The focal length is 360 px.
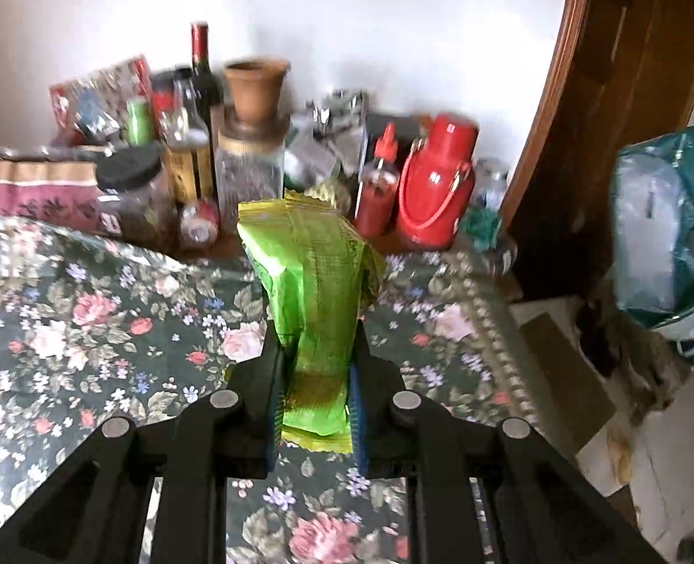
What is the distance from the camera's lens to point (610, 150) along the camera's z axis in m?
1.201

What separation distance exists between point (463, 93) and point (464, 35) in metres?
0.139

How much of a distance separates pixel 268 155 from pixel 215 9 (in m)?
0.367

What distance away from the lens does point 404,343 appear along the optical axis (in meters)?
0.418

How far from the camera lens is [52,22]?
1.256ft

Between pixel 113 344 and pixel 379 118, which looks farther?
pixel 379 118

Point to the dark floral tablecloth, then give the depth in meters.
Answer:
(94, 326), 0.362 meters

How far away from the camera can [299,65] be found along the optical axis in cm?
61.0

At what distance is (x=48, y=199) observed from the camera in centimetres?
39.9

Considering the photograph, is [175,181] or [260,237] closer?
[260,237]

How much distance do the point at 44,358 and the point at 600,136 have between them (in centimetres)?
192.1

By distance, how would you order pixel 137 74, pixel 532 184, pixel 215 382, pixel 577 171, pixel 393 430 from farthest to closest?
pixel 532 184 → pixel 577 171 → pixel 137 74 → pixel 215 382 → pixel 393 430

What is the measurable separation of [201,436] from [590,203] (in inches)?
72.01

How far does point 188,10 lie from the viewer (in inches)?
18.61

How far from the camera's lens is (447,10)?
0.554m

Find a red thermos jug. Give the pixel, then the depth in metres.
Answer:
(436,181), 0.455 metres

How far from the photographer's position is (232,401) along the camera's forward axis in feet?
0.252

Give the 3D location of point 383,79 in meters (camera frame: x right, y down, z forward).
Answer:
(0.085, -0.419, 0.663)

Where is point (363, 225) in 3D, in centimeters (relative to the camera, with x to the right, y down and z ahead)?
(2.6, -8.6, 54.0)
